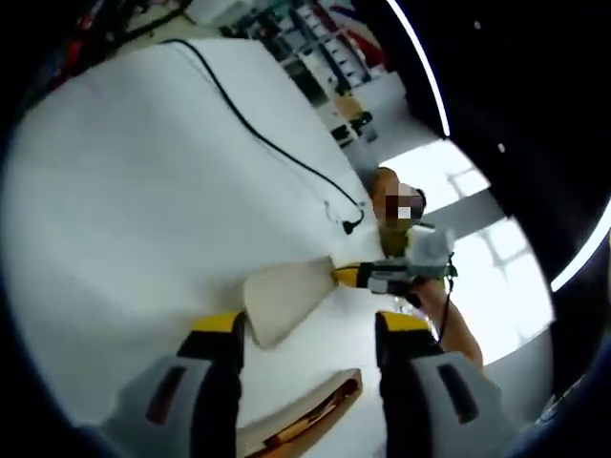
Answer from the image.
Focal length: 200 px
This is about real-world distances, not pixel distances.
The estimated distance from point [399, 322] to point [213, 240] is 154 millimetres.
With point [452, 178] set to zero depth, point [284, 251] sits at -2561 millimetres.
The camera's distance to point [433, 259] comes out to 227 millimetres.
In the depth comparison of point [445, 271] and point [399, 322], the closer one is point [399, 322].
